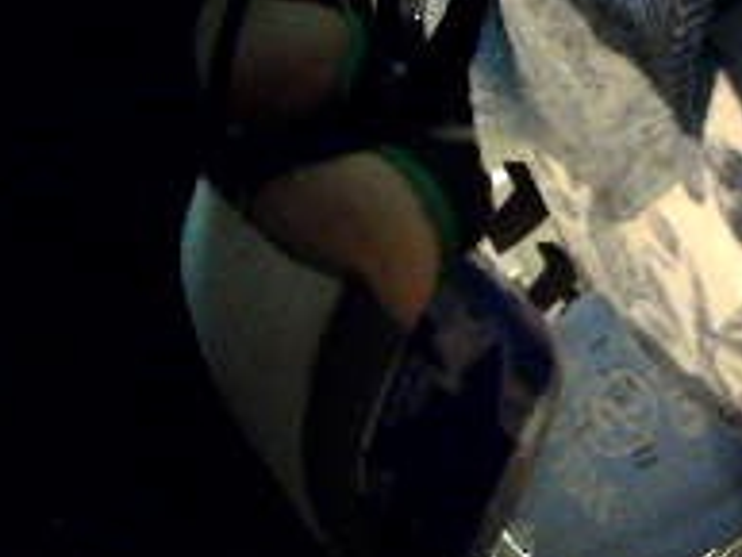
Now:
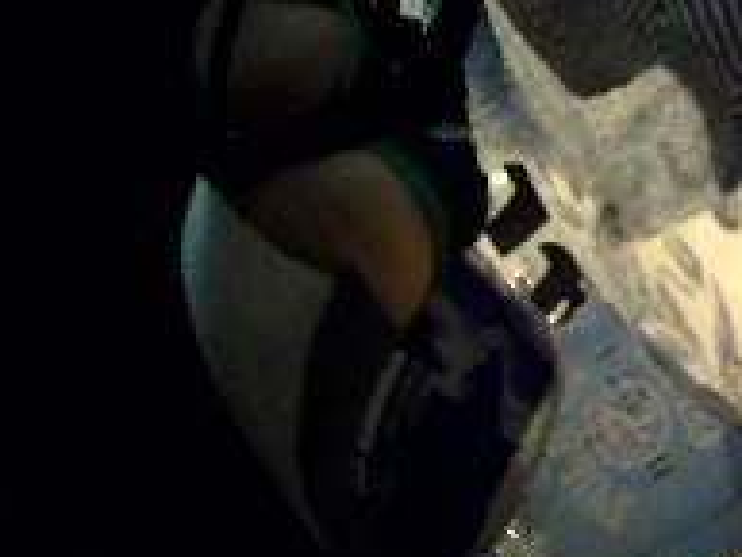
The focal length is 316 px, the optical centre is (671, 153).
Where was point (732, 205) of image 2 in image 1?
[697, 179]
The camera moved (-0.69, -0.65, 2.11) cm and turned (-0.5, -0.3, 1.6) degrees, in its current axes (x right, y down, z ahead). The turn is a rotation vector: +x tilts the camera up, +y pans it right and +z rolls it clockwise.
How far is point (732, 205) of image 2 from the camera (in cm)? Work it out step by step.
In image 1: (697, 179)
Lens distortion: small
Corrected for the turn = (697, 179) rotated by (0.5, 0.3, -1.6) degrees = (699, 175)
Disparity in x = 699 - 732 = -33 px
Pixels from centre = 699 - 671 = 28 px
Depth = (focal length × move right - pixels from centre × move ahead) / disparity = (316 × (-0.69) - 28 × 2.11) / (-33) = (-218.04 - 59.08) / (-33) = -277.12 / (-33) = 8.4 cm
